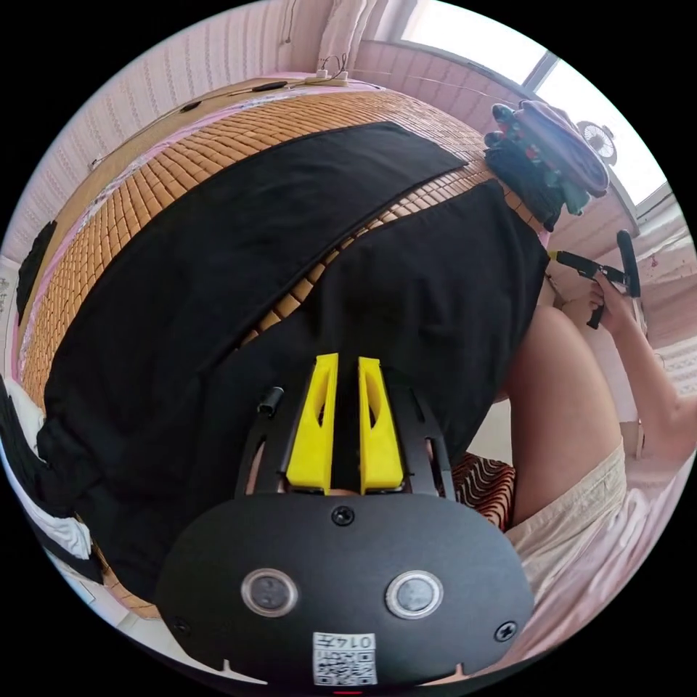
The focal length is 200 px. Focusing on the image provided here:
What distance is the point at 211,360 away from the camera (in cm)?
15.5

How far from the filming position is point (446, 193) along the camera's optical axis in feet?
0.81

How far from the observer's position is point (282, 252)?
0.601 feet

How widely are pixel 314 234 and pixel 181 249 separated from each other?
0.16 meters

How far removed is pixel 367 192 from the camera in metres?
0.22

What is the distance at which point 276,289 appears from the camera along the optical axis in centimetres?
17.6

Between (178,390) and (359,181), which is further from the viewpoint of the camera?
(359,181)

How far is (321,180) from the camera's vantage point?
0.693 ft

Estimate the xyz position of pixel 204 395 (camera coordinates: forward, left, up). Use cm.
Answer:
(15.1, 13.1, -3.6)

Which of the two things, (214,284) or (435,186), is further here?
(435,186)

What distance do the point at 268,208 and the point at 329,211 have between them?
0.07 m

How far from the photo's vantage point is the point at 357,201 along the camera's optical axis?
8.29 inches

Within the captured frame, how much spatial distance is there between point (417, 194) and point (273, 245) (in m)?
0.22

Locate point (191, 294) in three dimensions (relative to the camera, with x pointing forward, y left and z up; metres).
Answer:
(0.161, 0.161, 0.060)

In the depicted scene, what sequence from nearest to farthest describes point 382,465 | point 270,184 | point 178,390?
point 382,465 < point 178,390 < point 270,184

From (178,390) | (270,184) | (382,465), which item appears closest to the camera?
(382,465)

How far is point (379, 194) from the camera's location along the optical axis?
0.719 ft

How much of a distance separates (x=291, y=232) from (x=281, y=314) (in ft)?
0.31

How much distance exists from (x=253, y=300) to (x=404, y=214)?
0.685ft

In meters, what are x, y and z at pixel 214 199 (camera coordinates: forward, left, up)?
(0.186, 0.183, 0.206)

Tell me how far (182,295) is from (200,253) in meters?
0.05

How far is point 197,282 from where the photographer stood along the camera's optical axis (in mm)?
164

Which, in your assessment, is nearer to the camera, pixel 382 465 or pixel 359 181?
pixel 382 465
